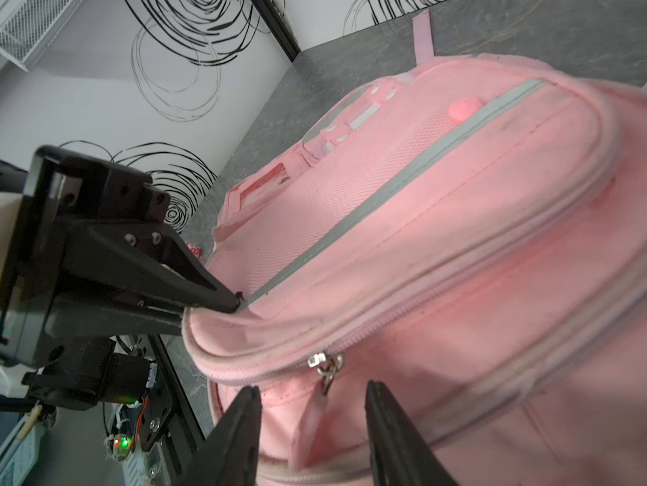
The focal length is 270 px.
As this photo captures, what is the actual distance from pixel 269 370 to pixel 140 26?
0.750m

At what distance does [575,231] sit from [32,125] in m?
0.769

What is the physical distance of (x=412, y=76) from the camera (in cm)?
21.4

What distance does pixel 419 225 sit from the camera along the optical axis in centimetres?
12.3

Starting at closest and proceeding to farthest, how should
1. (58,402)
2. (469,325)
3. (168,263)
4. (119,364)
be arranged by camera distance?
(469,325), (168,263), (58,402), (119,364)

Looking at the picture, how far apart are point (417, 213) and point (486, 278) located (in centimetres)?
3.8

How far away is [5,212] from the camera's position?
11.0cm

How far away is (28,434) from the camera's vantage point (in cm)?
53.4

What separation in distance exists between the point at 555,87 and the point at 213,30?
75.7 cm

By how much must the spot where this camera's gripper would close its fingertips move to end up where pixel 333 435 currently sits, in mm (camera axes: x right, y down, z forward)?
(9, 19, 10)

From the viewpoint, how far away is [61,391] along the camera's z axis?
0.320m

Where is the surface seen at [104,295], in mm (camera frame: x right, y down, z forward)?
(-111, 25, 132)

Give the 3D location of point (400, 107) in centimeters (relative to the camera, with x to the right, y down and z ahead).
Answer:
(5.3, -8.8, 19.0)

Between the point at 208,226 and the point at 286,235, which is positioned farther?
the point at 208,226

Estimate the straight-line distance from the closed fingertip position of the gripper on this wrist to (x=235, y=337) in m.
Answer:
0.043

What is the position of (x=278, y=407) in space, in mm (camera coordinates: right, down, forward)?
(-19, 63, 111)

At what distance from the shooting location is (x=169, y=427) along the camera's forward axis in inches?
14.20

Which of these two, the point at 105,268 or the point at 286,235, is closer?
the point at 105,268

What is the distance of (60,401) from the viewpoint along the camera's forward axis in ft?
1.057

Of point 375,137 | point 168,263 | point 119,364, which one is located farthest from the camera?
point 119,364

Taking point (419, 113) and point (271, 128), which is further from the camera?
point (271, 128)

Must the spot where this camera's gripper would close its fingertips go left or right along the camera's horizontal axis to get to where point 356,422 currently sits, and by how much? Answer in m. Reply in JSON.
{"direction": "right", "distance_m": 0.018}

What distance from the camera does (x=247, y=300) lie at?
151 millimetres

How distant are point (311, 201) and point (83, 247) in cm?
12.4

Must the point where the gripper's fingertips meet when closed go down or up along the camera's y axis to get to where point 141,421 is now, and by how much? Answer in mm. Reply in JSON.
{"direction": "down", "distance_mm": 193}

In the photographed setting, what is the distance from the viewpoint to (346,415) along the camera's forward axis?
0.346ft

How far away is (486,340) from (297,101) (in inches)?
24.24
